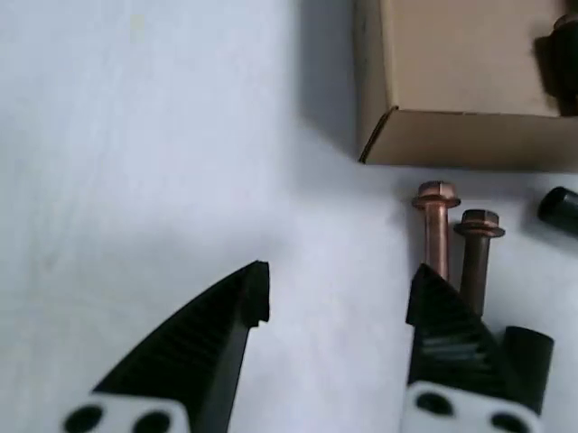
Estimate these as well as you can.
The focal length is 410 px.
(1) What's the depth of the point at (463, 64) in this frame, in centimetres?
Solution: 22.6 cm
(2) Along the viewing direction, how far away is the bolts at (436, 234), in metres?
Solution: 0.186 m
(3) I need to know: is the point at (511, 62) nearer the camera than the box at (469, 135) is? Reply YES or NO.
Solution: NO
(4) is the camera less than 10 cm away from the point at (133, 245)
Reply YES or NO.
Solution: NO
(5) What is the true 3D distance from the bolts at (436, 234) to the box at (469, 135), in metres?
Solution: 0.045 m
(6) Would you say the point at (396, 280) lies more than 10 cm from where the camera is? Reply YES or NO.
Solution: YES
